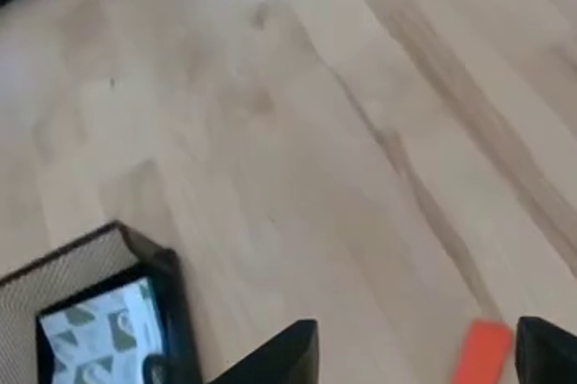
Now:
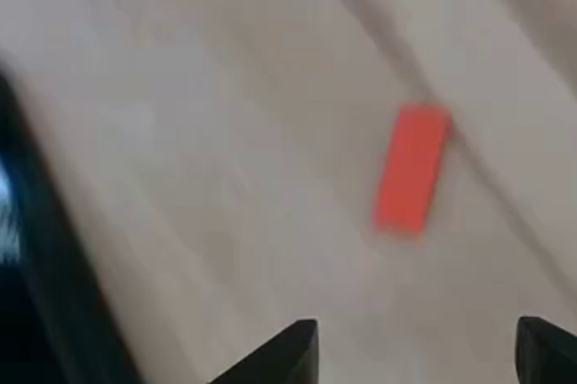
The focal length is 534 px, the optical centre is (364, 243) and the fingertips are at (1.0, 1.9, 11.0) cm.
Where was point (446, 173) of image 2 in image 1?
[506, 378]
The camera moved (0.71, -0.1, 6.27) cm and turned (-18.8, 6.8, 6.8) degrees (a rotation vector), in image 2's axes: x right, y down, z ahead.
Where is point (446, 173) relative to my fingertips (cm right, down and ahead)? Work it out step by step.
Match in image 1: (506, 378)
Lens distortion: small, but the point shifts too little to triangulate reliably
Estimated depth: about 20.8 cm
Right of the camera = (x - centre x) * depth / focal length = (446 - 364) * 20.8 / 534 = 3.2 cm
Down from the camera = (y - centre y) * depth / focal length = (173 - 243) * 20.8 / 534 = -2.7 cm
From the fingertips = (right, down, depth) - fingertips = (3.2, -2.7, 20.8) - (1.0, 1.9, 11.0) = (2.2, -4.6, 9.8) cm
Between the fingers? no
